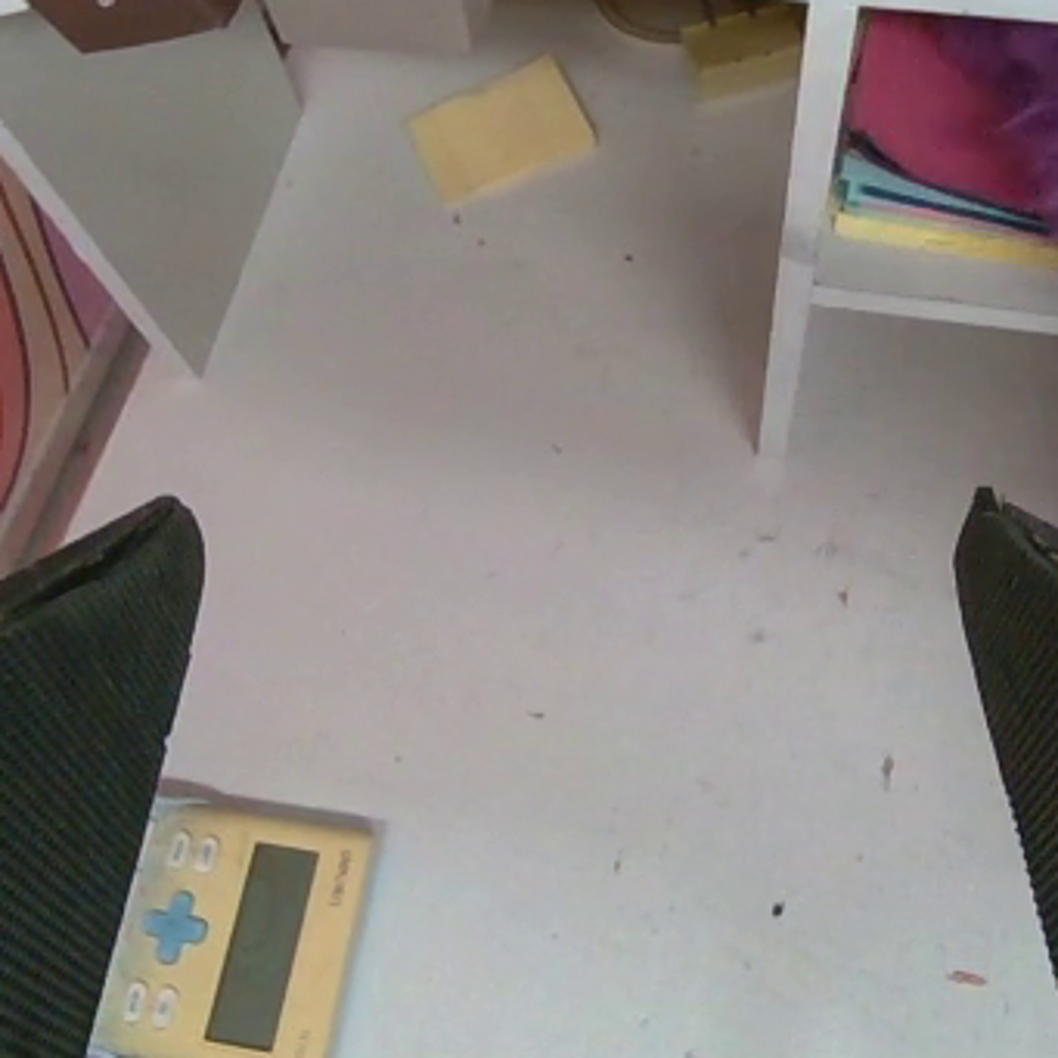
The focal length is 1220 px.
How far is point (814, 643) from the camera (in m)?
0.437
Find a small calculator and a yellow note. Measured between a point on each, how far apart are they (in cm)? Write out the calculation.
Small calculator: pixel (228, 972), depth ≈ 38.6 cm
Yellow note: pixel (510, 131), depth ≈ 55.6 cm
Offset across the image ≈ 31.2 cm
Depth offset = 55.6 - 38.6 = 17.0 cm
Straight-line distance = sqrt(offset across the image^2 + depth offset^2) = sqrt(31.2^2 + 17.0^2) = 35.5 cm
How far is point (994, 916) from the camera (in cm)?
39.0
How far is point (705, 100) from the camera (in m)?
0.560
